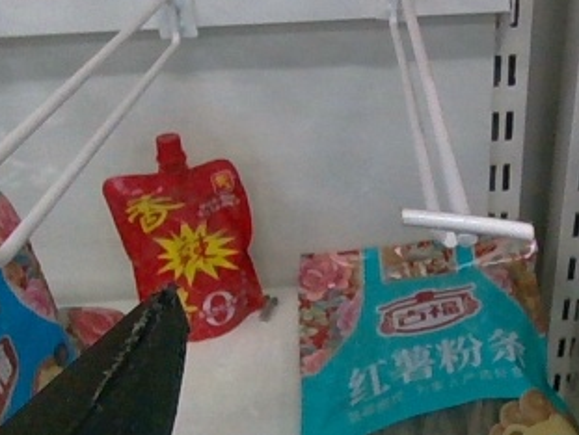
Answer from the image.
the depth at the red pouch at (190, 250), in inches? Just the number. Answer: 23
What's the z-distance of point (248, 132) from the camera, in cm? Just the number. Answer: 59
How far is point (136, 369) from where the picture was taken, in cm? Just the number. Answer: 9
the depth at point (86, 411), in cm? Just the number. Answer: 8
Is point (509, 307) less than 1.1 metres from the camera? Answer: Yes.
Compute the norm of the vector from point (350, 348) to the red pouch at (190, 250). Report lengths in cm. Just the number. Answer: 14
